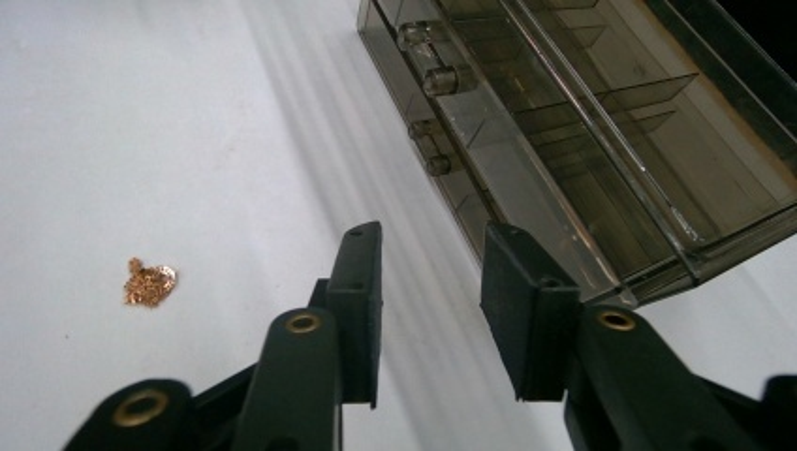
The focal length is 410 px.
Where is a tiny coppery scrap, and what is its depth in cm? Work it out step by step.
Pixel: (151, 284)
Edge pixels: (127, 280), (172, 287)
Size in pixels = √((172 - 127)² + (287 - 280)²) = 46 px
True size ≈ 1.9 cm
Depth = focal length × true size / size in pixels = 410 × 1.9 / 46 = 16.9 cm
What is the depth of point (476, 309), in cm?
21.3
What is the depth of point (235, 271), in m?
0.193
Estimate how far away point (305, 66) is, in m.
0.261
